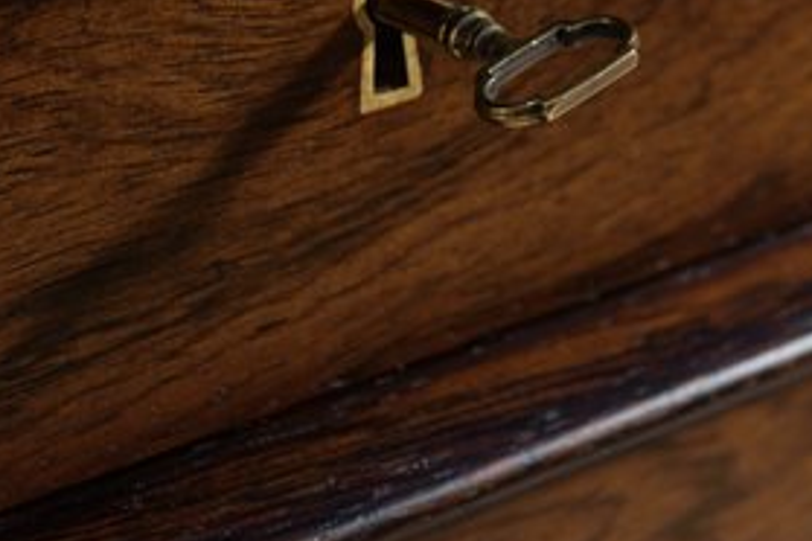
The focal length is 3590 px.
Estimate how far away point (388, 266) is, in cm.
61.2
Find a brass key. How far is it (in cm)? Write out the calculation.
Position in the image: (507, 50)
Edges: (365, 7), (627, 74)
Apparent size = √((627 - 365)² + (74 - 7)²) = 270 px
Physical size ≈ 4.3 cm
Depth = focal length · physical size / apparent size = 3590 · 4.3 / 270 = 57.2 cm
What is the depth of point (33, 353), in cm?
56.9
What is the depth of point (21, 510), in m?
0.58
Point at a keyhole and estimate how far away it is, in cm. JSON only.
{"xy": [385, 42], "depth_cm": 59.6}
